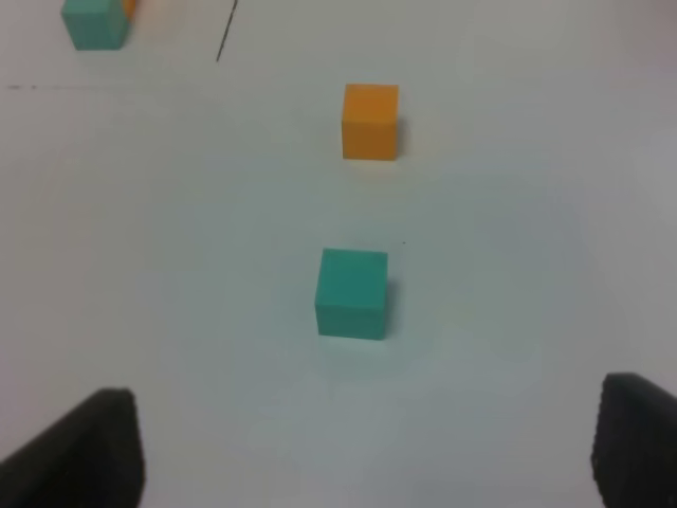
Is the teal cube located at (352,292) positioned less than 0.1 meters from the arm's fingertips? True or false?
False
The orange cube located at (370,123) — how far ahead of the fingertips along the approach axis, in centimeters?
Approx. 35.8 centimeters
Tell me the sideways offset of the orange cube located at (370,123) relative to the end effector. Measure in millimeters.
Right: 21 millimeters
